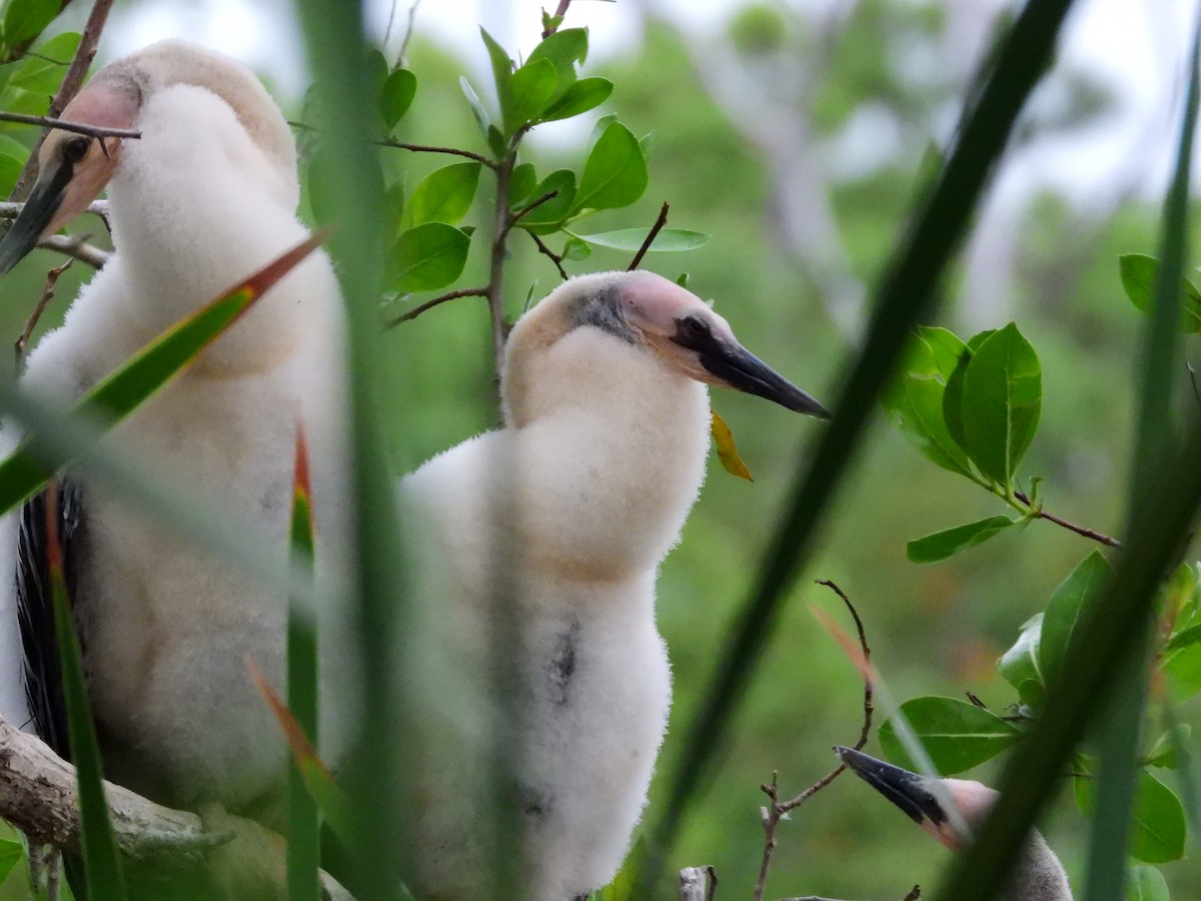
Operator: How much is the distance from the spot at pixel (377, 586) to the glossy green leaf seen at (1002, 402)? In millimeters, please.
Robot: Close to 386mm.
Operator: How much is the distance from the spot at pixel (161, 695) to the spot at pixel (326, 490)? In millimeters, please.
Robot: Close to 95mm.
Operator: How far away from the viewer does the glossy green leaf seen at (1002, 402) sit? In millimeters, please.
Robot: Approximately 744mm.
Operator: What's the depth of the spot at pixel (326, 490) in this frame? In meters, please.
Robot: Looks like 0.685m.
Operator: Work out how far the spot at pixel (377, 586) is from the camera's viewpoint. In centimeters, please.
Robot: I'd say 41.3cm.
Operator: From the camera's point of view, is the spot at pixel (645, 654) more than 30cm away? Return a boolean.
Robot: true
